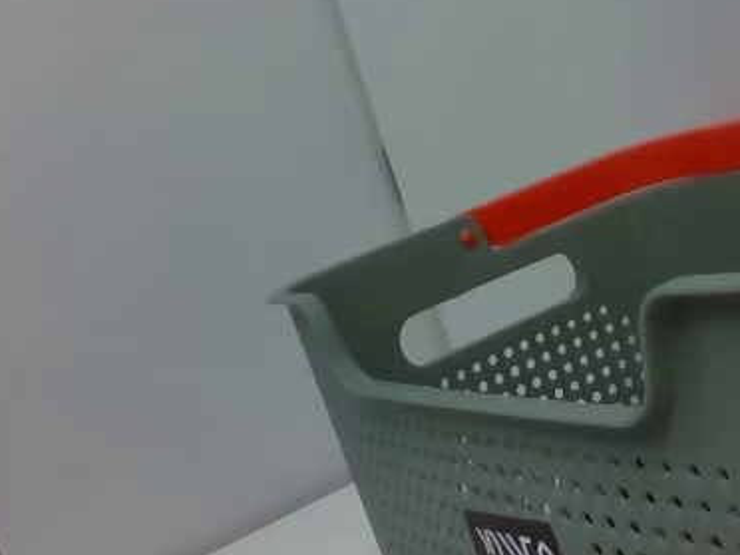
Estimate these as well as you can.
**How far is the surface at (554, 180) away from the surface at (162, 225) (cm)? A rough figure will do. Reply in plain English.**
A straight line from the surface at (554, 180) to the surface at (162, 225) would be 35 centimetres long.

**If I'm looking through this camera, how far away is the surface at (195, 355) (cm)? A rough figure will do. Reply in plain English.**
The camera sees the surface at (195, 355) at a depth of 90 centimetres.

**From this vantage point, how far off is the surface at (52, 279) (cm)? A rough figure will do. Reply in plain English.**
The estimated depth of the surface at (52, 279) from the camera is 86 centimetres.

**Range to the surface at (345, 355) (cm)? A rough figure will do. Reply in plain English.**
The surface at (345, 355) sits 49 centimetres from the camera.

**Tell me if the surface at (0, 518) is beyond 60 centimetres from the camera. True or false?**
true

